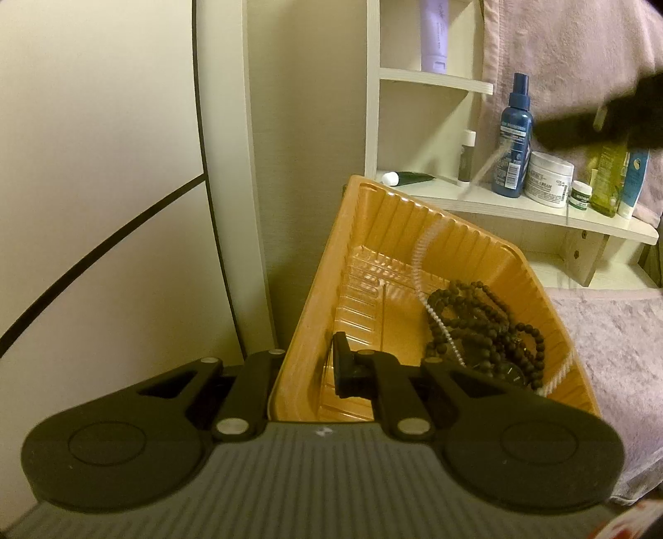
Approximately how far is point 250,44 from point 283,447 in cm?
41.8

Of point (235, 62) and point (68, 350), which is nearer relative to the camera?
point (68, 350)

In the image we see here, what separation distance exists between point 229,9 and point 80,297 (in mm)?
346

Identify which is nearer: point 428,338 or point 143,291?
point 428,338

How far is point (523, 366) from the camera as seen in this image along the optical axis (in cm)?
17.5

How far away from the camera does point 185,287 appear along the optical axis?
1.165 feet

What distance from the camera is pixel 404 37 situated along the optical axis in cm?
28.8

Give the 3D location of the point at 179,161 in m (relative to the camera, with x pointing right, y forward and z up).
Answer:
(-0.166, 0.312, 0.114)

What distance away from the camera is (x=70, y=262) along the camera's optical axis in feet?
0.587

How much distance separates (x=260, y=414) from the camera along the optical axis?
6.2cm

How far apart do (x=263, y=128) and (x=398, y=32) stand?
8.55 inches

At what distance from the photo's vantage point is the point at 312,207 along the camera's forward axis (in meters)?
0.438

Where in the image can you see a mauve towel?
(613, 332)

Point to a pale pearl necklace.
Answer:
(438,319)

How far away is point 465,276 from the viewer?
0.297 m

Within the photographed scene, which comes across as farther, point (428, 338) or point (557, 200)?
point (557, 200)

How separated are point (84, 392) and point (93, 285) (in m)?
0.095

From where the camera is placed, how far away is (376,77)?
0.244m

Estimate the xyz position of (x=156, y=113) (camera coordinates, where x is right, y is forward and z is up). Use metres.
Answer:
(-0.172, 0.253, 0.151)
